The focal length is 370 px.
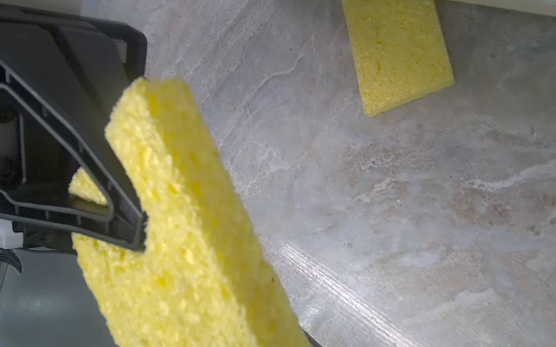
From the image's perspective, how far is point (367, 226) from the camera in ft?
1.112

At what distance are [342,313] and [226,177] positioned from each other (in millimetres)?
284

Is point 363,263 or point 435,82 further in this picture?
point 363,263

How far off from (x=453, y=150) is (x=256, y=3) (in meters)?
0.277

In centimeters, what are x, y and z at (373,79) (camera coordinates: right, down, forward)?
(8.7, -7.8, 33.7)

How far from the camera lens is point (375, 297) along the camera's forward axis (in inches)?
12.83

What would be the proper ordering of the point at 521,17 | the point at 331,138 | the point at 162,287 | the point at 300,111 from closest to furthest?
the point at 162,287 < the point at 521,17 < the point at 331,138 < the point at 300,111

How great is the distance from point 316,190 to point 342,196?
0.099 ft

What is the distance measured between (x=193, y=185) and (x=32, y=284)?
2.446 feet

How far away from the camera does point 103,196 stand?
0.386 ft

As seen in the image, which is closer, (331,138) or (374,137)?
(374,137)

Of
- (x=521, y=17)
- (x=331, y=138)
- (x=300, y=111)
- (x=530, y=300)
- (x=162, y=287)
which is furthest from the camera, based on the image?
(x=300, y=111)

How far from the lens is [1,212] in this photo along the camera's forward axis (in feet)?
0.445

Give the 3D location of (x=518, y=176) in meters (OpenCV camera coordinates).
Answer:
(0.187, 0.003, 0.276)

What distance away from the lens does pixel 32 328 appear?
659 mm

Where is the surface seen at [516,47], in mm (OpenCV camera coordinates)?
(188, -91, 289)

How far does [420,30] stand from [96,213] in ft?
0.974

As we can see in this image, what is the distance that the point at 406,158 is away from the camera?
1.071 feet

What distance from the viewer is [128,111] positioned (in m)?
0.097

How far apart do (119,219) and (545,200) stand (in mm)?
292

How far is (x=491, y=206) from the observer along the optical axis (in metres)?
0.284

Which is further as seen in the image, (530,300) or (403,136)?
(403,136)

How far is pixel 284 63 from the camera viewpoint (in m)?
0.415
